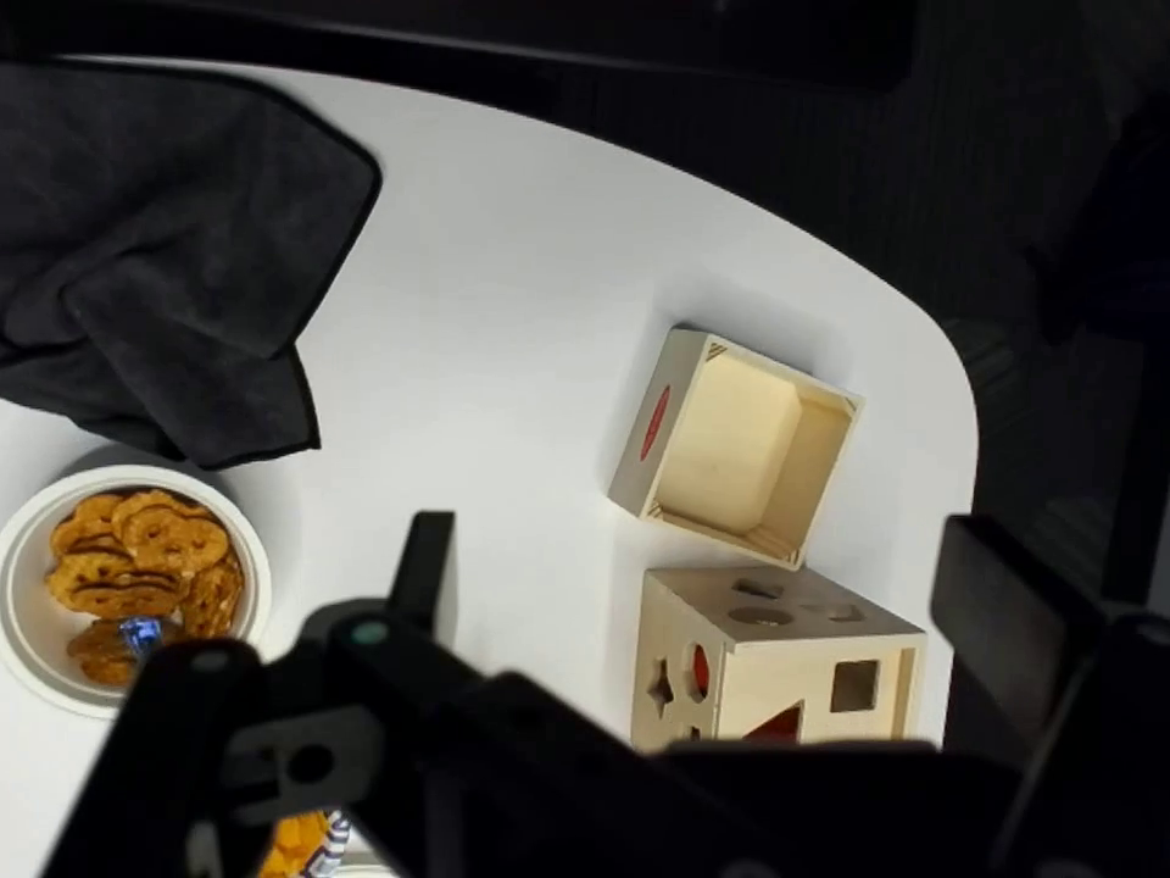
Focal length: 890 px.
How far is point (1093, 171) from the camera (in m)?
1.58
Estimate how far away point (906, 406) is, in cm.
70.2
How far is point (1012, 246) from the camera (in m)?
1.57
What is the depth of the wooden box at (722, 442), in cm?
63.9
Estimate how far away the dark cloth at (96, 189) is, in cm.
51.7
